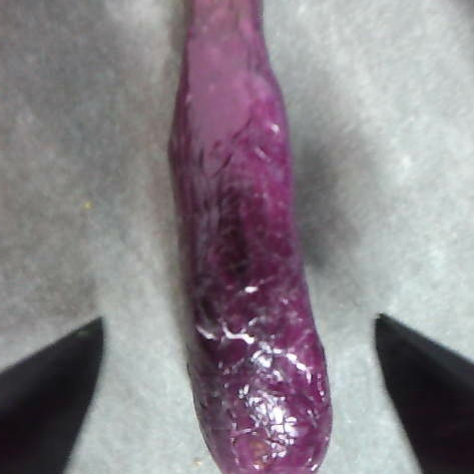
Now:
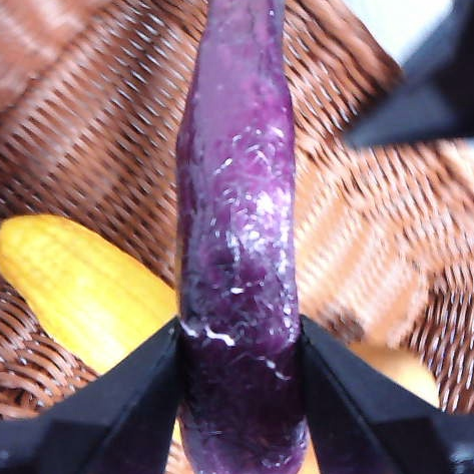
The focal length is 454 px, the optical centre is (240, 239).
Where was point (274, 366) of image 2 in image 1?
moved
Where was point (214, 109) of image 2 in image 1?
moved
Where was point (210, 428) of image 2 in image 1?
moved
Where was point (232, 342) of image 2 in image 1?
moved
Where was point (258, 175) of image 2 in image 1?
moved
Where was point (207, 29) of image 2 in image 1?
moved
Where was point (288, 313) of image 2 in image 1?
moved
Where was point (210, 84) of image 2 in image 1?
moved
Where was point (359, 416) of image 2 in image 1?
on the gripper
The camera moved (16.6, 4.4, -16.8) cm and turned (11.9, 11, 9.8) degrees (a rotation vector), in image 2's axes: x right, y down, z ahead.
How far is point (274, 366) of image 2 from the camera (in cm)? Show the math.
In image 1: it moved, so can't triangulate
Estimated depth ≈ 10.9 cm
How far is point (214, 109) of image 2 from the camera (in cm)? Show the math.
In image 1: it moved, so can't triangulate
Estimated depth ≈ 11.3 cm
